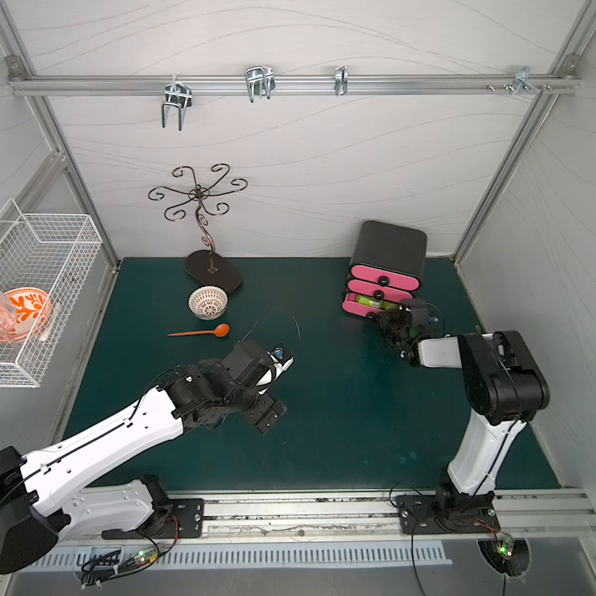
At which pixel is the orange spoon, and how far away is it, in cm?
(222, 330), 104.5 cm
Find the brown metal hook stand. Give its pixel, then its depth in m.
(205, 268), 1.194 m
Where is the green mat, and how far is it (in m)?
(351, 424), 0.892 m
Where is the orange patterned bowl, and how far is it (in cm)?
(34, 308), 68.6 cm
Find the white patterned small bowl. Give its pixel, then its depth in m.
(207, 303), 1.104 m
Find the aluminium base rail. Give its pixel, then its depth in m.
(305, 516), 0.768 m
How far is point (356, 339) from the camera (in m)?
1.071
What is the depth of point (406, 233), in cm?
108.7
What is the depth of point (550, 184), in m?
0.881
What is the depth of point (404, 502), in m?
0.768
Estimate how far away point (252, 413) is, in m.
0.655
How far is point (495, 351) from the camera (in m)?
0.598
